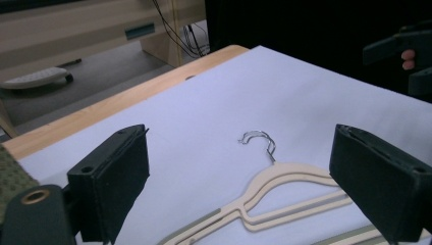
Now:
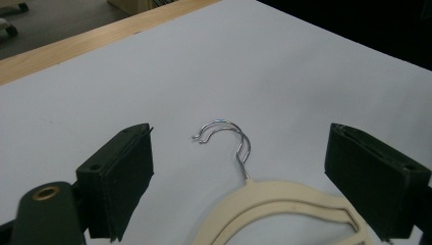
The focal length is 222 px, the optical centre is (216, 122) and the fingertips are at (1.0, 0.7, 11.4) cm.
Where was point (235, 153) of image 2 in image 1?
[266, 149]
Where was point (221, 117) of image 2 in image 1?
[255, 128]
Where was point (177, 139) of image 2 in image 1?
[228, 141]
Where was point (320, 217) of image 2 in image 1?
[321, 183]
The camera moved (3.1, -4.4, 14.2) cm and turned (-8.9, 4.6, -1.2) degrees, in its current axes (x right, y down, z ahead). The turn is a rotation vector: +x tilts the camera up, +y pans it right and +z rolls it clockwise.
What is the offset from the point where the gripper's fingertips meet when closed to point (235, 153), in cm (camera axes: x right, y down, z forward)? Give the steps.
In image 1: (266, 149)
Lens distortion: small
Without the rotation = (266, 149) rotated by (8.9, -4.6, 1.2) degrees = (247, 115)
Parallax in y = 115 - 153 = -38 px
Pixels from centre = 115 - 122 = -7 px
Depth = (focal length · move down - pixels from centre · move ahead) / parallax = (222 · (-4.4) - (-7) · 14.2) / (-38) = (-976.8 - (-99.4)) / (-38) = -877.4 / (-38) = 23.1 cm
Right of the camera = (x - centre x) · depth / focal length = (235 - 216) · 23.1 / 222 = 2.0 cm
Down from the camera = (y - centre y) · depth / focal length = (153 - 122) · 23.1 / 222 = 3.2 cm
Offset = (right, down, depth) - fingertips = (2.0, 3.2, 23.1) - (1.0, 0.7, 11.4) = (1.0, 2.5, 11.7) cm
Would closing now pinch that exact spot? no
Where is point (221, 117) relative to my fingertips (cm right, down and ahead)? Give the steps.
In image 1: (255, 128)
Lens distortion: small
Without the rotation = (255, 128) rotated by (8.9, -4.6, 1.2) degrees = (237, 94)
Parallax in y = 94 - 117 = -23 px
Pixels from centre = 94 - 122 = -28 px
Depth = (focal length · move down - pixels from centre · move ahead) / parallax = (222 · (-4.4) - (-28) · 14.2) / (-23) = (-976.8 - (-397.6)) / (-23) = -579.2 / (-23) = 25.2 cm
Right of the camera = (x - centre x) · depth / focal length = (221 - 216) · 25.2 / 222 = 0.6 cm
Down from the camera = (y - centre y) · depth / focal length = (117 - 122) · 25.2 / 222 = -0.6 cm
Offset = (right, down, depth) - fingertips = (0.6, -0.6, 25.2) - (1.0, 0.7, 11.4) = (-0.4, -1.3, 13.8) cm
Would closing now pinch that exact spot? no
